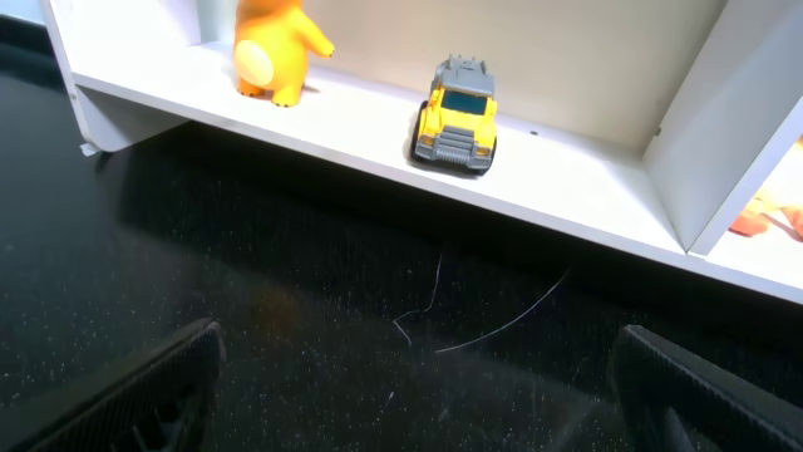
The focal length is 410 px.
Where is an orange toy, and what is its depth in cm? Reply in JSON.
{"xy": [274, 48], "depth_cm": 34.2}
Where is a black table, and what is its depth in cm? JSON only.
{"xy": [251, 276], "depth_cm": 32.0}
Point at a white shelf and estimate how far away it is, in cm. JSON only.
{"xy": [565, 207], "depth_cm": 30.1}
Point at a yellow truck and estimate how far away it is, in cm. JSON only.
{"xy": [457, 116], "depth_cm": 29.1}
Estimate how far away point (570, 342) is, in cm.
31.4
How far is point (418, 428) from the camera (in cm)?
24.0
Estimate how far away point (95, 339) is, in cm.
25.4
